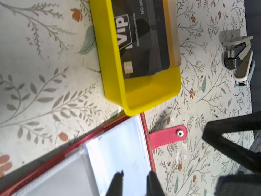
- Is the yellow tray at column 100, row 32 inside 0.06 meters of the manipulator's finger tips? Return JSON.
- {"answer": false}
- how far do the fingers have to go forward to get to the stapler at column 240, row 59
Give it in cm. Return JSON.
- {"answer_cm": 32.8}
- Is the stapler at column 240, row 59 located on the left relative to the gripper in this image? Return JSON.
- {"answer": false}
